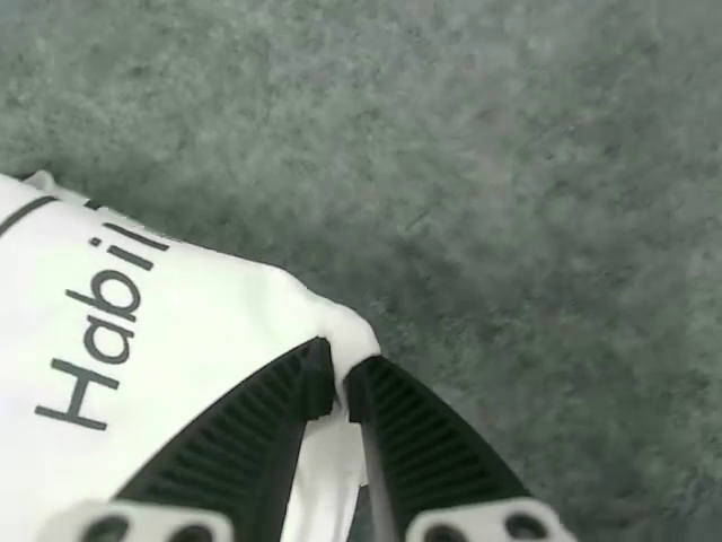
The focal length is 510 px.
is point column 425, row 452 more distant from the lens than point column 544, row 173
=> no
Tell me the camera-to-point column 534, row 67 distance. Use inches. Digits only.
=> 7.4
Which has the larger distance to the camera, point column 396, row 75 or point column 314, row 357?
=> point column 396, row 75
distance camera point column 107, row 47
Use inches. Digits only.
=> 6.8
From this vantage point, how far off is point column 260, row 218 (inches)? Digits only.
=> 7.0
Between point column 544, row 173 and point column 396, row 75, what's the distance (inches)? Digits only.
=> 2.6
